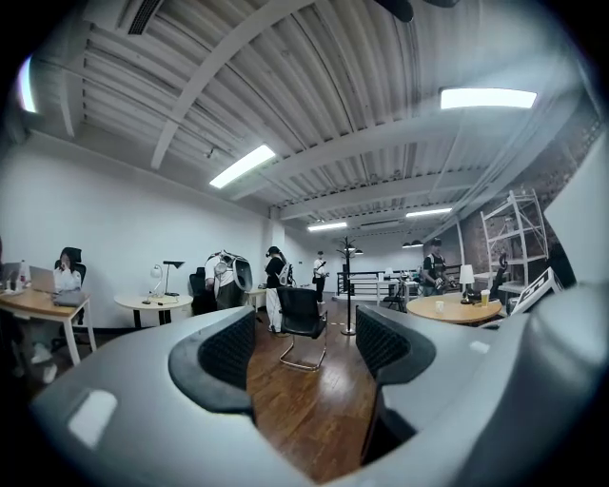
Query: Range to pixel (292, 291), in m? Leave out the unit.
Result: 1.475
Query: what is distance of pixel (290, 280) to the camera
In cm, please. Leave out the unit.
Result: 254.1
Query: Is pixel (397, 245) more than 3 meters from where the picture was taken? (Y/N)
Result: Y.
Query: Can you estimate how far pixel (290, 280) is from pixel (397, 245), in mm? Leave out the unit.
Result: 4146
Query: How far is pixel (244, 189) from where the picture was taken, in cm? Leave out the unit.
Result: 265.3
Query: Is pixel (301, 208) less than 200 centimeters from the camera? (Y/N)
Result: N.
